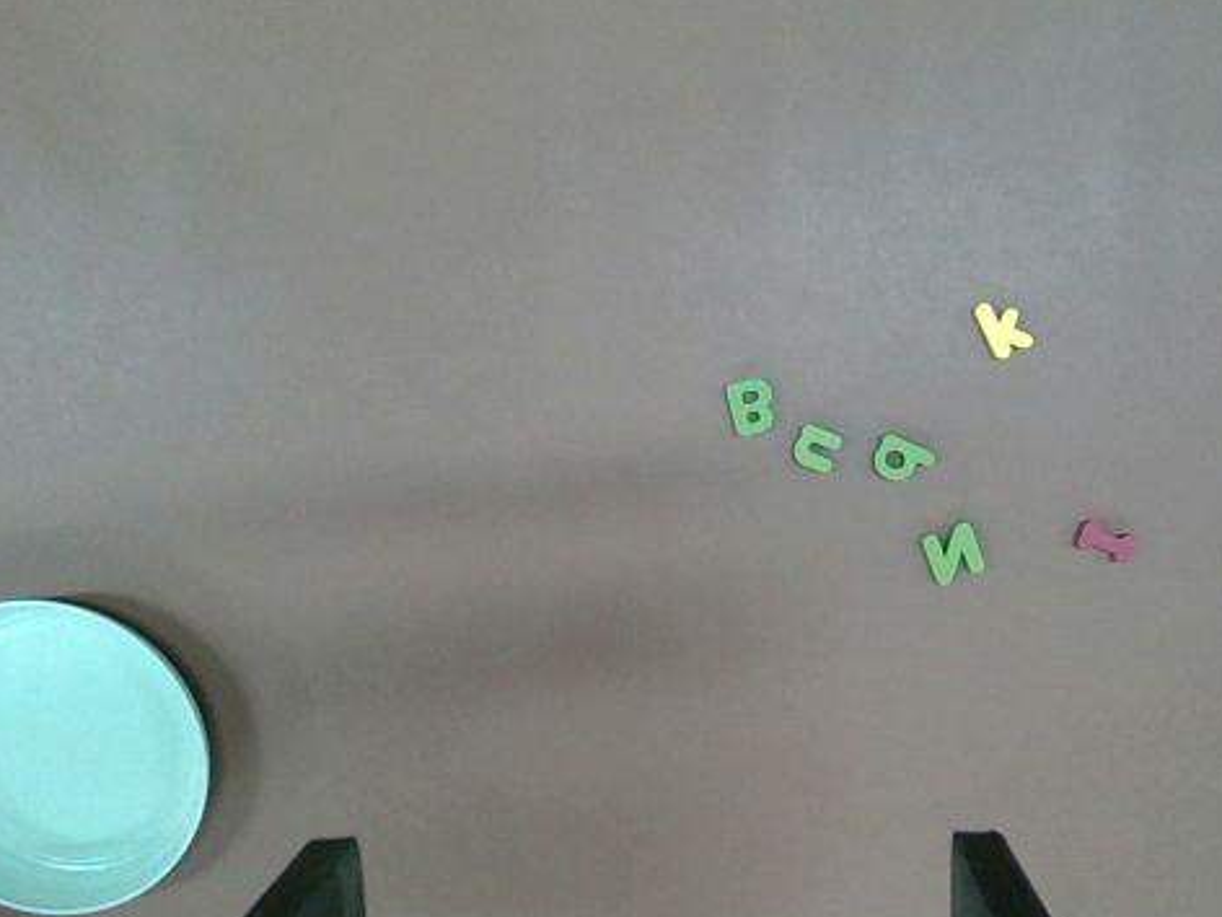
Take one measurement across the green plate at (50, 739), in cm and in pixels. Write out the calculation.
Actual span ~ 19.6 cm
Edges: (50, 602), (50, 913)
Apparent span = 913 - 602 = 311 px
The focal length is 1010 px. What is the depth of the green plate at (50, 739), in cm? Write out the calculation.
Depth = focal length * actual span / apparent span = 1010 * 19.6 / 311 = 63.7 cm
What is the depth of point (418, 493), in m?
0.59
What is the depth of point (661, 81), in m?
0.56
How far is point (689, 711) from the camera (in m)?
0.61
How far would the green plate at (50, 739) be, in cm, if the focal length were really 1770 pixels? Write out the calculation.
Depth = focal length * actual span / apparent span = 1770 * 19.6 / 311 = 111.5 cm
